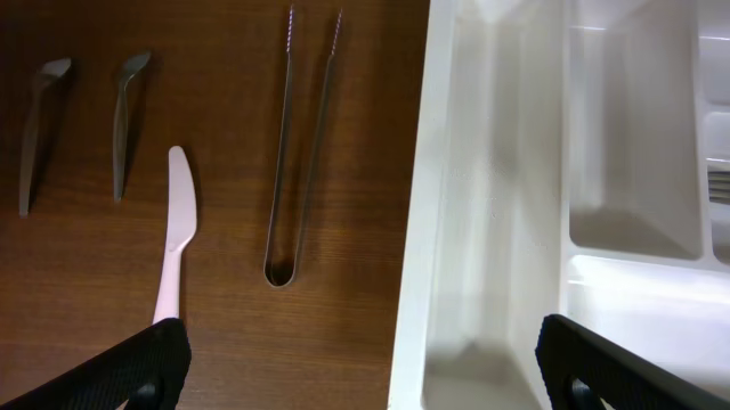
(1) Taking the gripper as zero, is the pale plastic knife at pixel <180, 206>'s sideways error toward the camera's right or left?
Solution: left
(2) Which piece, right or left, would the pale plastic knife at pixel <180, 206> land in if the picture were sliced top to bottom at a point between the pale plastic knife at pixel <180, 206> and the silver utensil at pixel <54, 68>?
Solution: right
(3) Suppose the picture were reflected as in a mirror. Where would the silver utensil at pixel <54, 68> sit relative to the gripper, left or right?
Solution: right
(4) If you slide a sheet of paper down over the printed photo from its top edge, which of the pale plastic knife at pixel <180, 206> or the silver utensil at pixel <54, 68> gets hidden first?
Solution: the silver utensil
